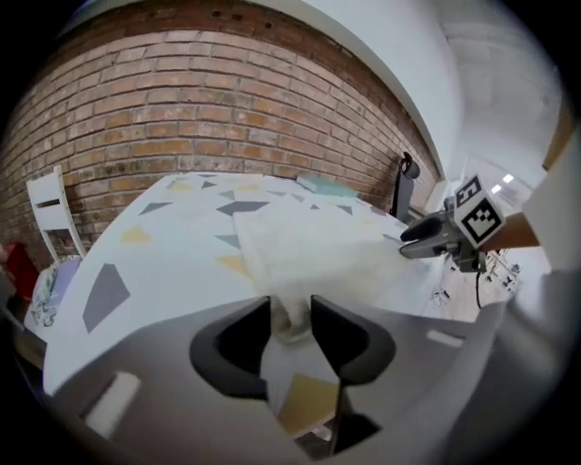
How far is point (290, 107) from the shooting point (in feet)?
1.362

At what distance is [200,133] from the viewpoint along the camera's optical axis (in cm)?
34.5

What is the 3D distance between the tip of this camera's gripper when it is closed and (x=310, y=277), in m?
0.042

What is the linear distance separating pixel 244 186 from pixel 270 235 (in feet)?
0.825

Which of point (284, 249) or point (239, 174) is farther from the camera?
point (239, 174)

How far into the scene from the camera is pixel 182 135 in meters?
0.320

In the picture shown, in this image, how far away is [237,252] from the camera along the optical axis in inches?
6.22

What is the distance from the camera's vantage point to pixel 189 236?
15.7 centimetres

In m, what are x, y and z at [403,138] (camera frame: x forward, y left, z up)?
(0.742, -0.854, 0.704)

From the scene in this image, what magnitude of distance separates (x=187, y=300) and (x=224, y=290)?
0.113 feet

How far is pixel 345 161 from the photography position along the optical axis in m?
0.662

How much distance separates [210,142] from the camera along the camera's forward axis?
37.7cm

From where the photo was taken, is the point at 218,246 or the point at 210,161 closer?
the point at 218,246

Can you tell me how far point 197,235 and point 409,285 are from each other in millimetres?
322

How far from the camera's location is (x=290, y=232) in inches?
8.75

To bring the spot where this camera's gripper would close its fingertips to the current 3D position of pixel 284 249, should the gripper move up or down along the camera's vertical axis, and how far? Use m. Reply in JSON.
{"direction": "up", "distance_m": 0.028}

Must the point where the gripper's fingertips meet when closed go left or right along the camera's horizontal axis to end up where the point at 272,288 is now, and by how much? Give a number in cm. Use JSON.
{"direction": "left", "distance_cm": 2.7}

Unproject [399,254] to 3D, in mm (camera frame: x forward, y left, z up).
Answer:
(238, -226, -51)

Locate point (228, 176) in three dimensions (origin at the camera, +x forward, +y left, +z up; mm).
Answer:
(442, 226, 192)

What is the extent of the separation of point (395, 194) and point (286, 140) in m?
0.777

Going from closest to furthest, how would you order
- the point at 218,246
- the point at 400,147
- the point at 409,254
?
the point at 218,246 → the point at 409,254 → the point at 400,147

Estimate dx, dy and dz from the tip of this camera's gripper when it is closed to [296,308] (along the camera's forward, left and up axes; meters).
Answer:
(0.005, 0.004, -0.018)

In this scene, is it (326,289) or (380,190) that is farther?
(380,190)

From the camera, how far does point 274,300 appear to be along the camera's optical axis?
122 millimetres

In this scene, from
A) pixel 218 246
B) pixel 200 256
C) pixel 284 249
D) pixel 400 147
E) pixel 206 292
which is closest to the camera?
pixel 206 292

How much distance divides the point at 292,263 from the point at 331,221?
177 mm

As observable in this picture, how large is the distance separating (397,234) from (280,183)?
1.388 feet
